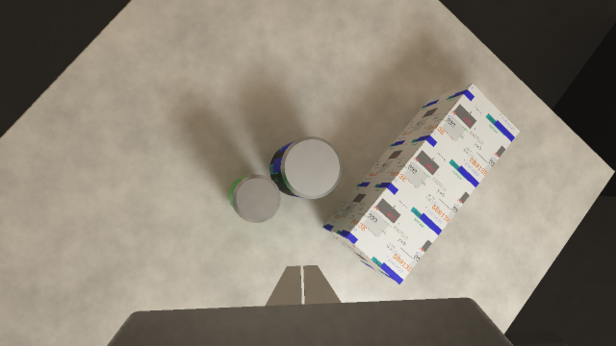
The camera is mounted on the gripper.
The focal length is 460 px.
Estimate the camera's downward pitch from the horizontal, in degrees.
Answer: 78
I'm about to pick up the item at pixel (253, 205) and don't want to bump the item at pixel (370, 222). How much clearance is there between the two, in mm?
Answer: 88
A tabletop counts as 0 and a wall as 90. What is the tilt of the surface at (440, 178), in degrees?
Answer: 0
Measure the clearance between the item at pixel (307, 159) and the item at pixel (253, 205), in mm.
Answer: 12
